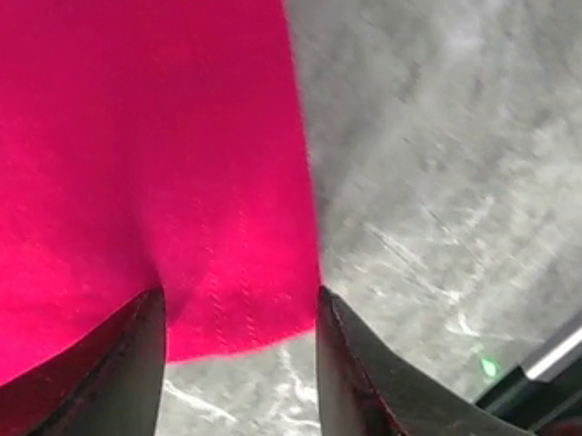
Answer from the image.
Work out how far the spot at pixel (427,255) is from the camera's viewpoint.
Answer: Roughly 16.7 centimetres.
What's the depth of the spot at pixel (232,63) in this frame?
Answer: 11.7 centimetres or so.
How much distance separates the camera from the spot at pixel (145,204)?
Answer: Maybe 13.2 centimetres.
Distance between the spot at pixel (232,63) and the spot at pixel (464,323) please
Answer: Looks like 11.0 centimetres.
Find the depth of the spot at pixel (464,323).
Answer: I'd say 19.2 centimetres.
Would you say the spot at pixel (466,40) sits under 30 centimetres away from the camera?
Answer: Yes.
